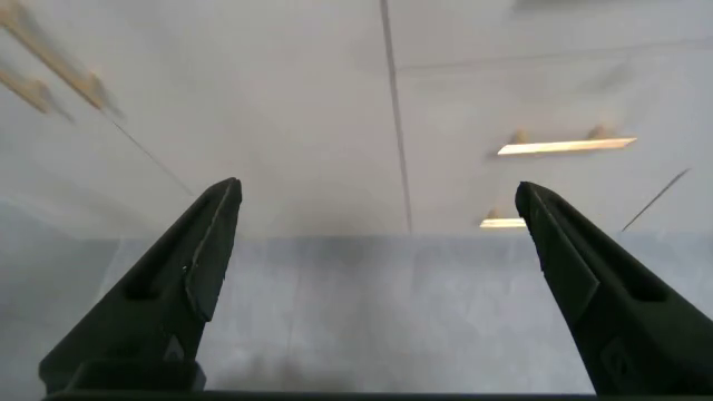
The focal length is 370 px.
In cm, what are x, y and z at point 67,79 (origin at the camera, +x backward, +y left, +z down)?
(-38.9, 30.8, -13.0)

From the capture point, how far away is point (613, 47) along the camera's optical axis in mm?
309

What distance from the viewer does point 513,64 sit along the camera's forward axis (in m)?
0.332

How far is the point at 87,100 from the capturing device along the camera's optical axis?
1.362 feet

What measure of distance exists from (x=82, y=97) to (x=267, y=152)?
0.700ft

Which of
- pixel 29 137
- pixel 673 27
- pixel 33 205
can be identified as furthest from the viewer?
pixel 33 205

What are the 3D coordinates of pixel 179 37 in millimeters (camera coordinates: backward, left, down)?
(-332, 160, -149)

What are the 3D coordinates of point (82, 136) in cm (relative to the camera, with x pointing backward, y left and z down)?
(-47.8, 35.8, -8.5)

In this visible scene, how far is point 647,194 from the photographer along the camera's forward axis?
50.8cm

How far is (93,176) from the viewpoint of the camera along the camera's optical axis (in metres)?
0.574

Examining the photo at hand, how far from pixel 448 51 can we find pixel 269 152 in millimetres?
259

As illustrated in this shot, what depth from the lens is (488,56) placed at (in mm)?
327

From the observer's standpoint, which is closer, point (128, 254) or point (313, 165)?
point (313, 165)

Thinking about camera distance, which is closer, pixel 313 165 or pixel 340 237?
pixel 313 165

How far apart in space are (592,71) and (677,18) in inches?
2.55

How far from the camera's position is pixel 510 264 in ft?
2.161

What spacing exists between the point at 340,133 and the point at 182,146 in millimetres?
218

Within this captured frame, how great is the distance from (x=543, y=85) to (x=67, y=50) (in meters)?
0.464

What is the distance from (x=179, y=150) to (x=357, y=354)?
451mm

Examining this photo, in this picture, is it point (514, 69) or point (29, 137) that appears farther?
point (29, 137)

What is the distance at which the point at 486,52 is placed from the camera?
32.3 centimetres

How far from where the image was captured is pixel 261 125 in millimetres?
433

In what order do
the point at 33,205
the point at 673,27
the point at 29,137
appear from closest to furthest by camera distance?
1. the point at 673,27
2. the point at 29,137
3. the point at 33,205
